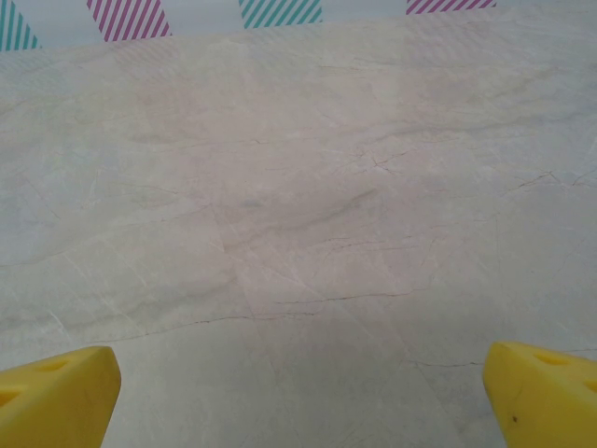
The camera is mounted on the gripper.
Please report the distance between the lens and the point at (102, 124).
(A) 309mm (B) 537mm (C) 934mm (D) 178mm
A
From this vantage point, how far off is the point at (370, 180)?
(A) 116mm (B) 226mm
B
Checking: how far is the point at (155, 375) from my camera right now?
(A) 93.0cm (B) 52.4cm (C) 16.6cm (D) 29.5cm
C
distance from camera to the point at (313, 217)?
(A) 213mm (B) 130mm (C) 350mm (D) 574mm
A
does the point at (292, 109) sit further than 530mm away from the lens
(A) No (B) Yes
A
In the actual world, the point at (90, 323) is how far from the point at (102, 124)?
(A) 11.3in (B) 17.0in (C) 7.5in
C
